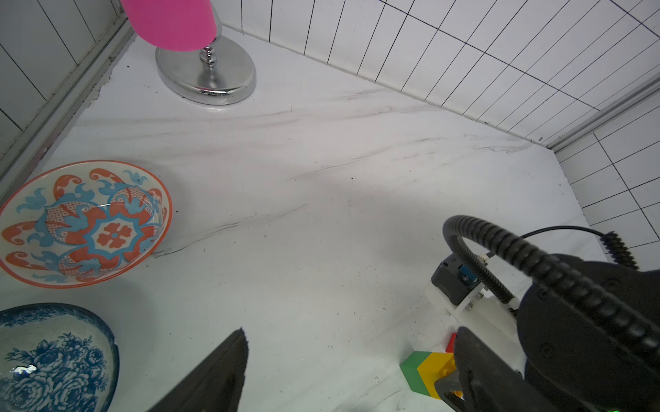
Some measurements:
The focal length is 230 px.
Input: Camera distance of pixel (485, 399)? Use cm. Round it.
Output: 6
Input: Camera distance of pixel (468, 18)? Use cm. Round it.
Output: 46
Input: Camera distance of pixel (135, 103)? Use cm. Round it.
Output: 33
